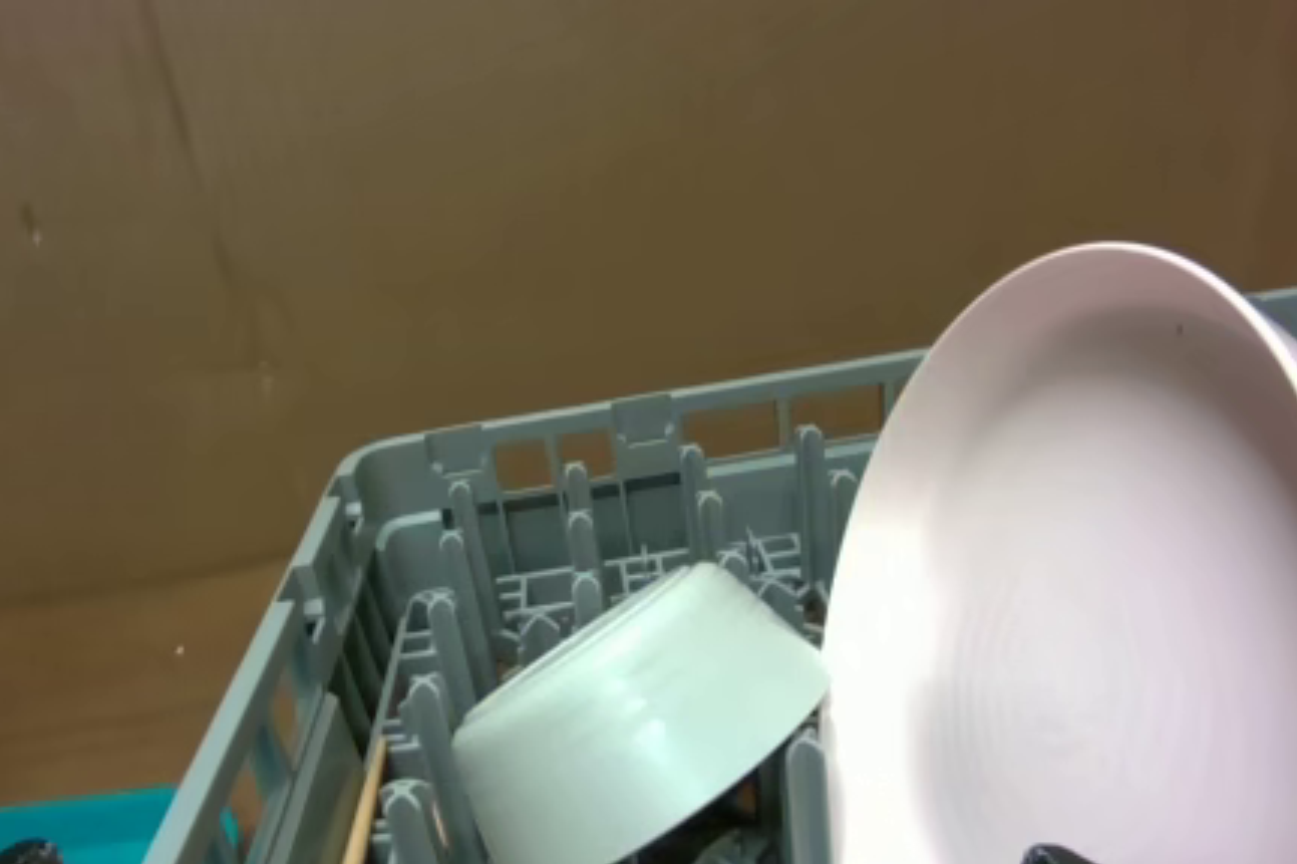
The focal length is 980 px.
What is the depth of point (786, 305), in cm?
57.4
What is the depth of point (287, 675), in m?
0.354
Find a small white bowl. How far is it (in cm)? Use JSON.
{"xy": [648, 711], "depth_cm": 23.9}
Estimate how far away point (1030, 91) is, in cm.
52.7
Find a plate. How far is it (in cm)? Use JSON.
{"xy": [1129, 666], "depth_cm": 20.9}
